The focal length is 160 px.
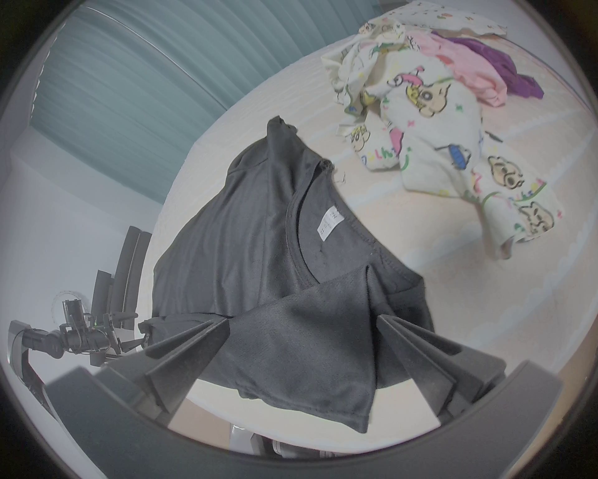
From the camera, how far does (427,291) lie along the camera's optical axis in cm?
10.1

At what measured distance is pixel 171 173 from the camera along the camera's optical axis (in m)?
1.601

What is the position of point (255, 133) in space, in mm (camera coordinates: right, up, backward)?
(-114, 282, -373)

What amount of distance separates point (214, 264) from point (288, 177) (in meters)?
0.169

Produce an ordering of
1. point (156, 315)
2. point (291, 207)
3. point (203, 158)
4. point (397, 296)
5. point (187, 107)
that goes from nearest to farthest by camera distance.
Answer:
point (397, 296)
point (291, 207)
point (156, 315)
point (203, 158)
point (187, 107)

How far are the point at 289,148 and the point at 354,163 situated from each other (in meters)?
0.099

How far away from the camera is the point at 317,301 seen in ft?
0.398

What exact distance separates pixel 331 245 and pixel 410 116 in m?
0.137

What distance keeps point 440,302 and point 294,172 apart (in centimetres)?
21.1

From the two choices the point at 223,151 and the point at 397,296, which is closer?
the point at 397,296

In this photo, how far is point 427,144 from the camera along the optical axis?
3.71 inches

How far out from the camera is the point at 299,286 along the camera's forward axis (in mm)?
146

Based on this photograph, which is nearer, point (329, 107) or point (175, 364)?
point (175, 364)

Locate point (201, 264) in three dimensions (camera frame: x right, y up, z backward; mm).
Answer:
(-173, -44, -262)

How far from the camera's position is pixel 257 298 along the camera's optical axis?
171 millimetres

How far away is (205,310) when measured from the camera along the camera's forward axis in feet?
0.690

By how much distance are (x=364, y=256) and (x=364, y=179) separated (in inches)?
3.44

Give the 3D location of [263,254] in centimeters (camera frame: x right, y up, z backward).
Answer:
(-3.7, -1.6, -17.1)

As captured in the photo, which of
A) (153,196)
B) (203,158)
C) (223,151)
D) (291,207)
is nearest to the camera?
(291,207)

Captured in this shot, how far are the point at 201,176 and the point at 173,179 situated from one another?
1.834 meters

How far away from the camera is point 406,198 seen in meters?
0.134

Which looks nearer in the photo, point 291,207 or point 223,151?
point 291,207

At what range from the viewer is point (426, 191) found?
119mm
